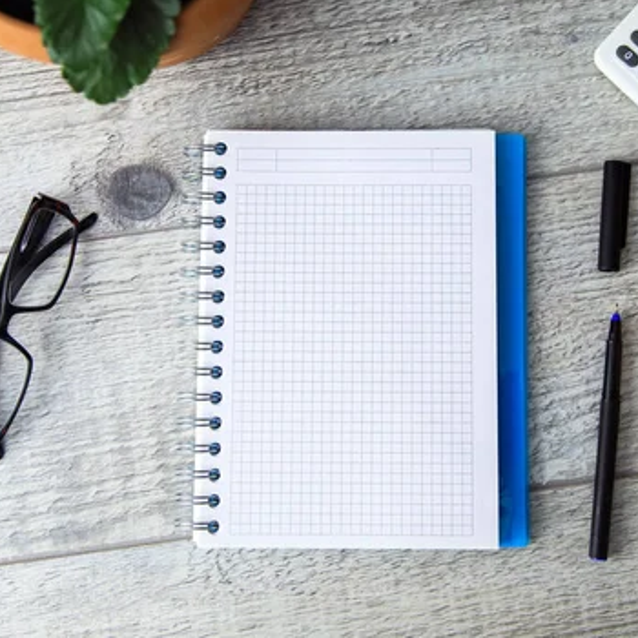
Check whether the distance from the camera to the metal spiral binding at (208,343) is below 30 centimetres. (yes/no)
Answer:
no
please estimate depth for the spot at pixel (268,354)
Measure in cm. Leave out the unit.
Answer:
71.3
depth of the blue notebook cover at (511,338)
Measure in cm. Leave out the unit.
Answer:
71.7
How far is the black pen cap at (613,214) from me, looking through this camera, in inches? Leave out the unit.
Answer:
28.1
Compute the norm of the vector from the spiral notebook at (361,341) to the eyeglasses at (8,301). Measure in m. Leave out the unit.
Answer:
0.178
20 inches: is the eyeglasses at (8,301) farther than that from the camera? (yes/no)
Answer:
yes
